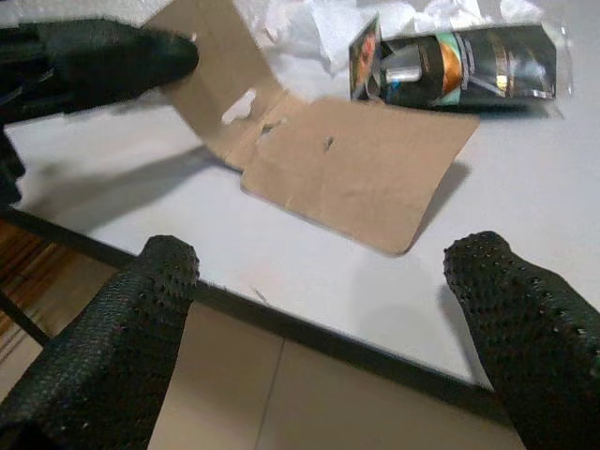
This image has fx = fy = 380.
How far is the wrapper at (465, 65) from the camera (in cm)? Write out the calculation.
Actual size ≈ 9.9 cm
Edge pixels: (348, 62), (556, 69)
Size in the image = √((556 - 348)² + (69 - 62)²) = 208 px
Depth = focal length · actual size / size in the image = 380 · 9.9 / 208 = 18.1 cm
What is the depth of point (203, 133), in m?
0.167
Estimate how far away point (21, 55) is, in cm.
11.2
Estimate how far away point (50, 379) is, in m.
0.052
